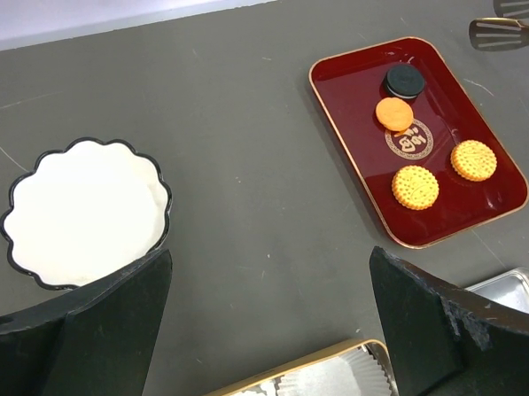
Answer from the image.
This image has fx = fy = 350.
the on-screen vertical direction for getting the gold box at (x=271, y=388) to the black cookie is up
In the frame, the white fluted dish at (x=86, y=213) relative to the orange cookies is on the left.
To line the black cookie up with the gripper, the robot's other arm would have to move it in this image to the left.
